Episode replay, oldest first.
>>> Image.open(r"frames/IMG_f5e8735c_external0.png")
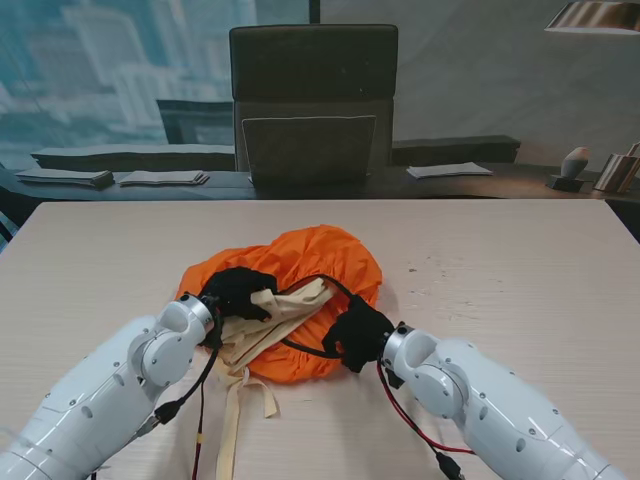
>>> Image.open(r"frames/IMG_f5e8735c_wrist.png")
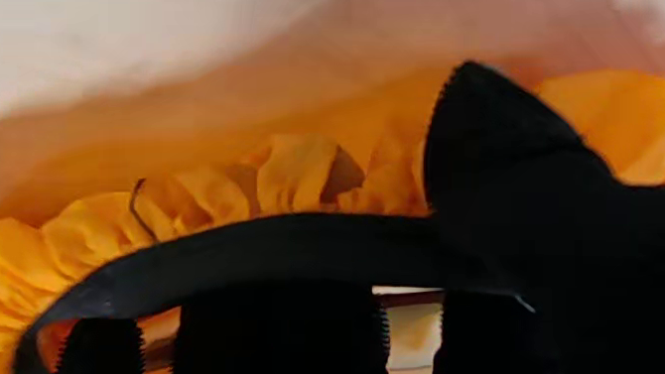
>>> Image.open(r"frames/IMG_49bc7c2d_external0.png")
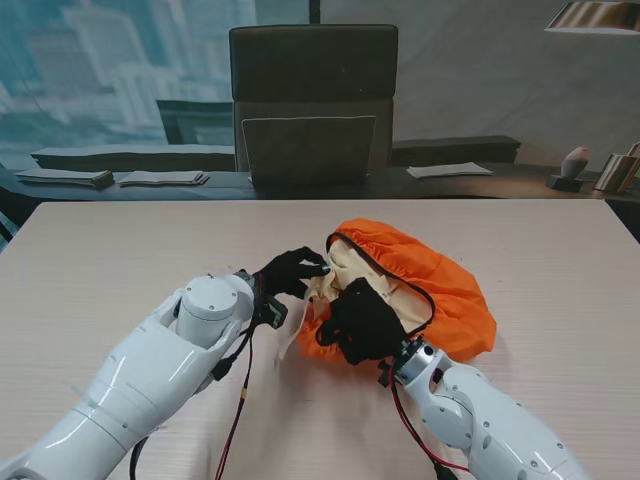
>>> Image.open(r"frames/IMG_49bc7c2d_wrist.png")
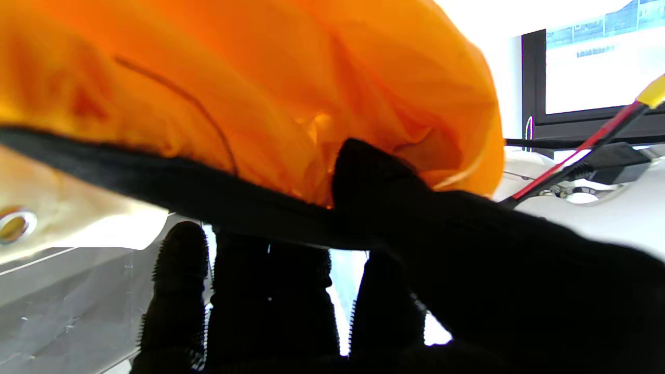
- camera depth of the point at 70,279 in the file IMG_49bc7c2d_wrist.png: 43.3 centimeters
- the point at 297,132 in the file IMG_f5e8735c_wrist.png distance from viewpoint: 15.1 centimeters
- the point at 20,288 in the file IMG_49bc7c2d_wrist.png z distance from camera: 39.0 centimeters
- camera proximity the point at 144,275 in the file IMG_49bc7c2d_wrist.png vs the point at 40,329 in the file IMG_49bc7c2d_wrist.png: the point at 40,329 in the file IMG_49bc7c2d_wrist.png
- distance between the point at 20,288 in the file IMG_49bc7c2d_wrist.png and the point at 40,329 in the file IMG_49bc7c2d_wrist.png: 6.7 centimeters
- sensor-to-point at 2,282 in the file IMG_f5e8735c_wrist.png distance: 13.2 centimeters
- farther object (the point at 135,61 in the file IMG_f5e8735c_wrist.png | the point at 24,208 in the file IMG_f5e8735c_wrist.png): the point at 24,208 in the file IMG_f5e8735c_wrist.png
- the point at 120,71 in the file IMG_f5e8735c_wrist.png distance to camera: 12.0 centimeters
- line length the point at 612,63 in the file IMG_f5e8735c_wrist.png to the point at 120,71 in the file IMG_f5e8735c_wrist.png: 11.9 centimeters
